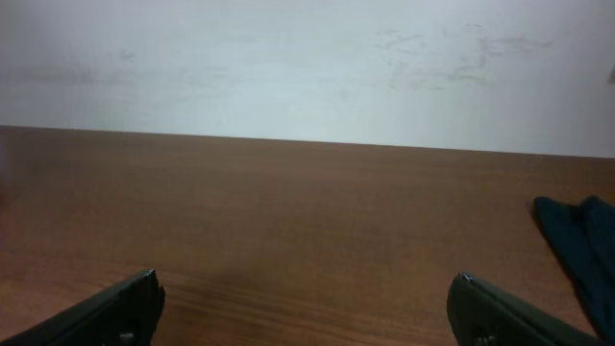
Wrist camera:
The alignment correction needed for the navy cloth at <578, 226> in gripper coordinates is 33 centimetres to the right and 14 centimetres down.
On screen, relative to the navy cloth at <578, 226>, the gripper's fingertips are lower.
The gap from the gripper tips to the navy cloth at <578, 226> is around 43 centimetres.
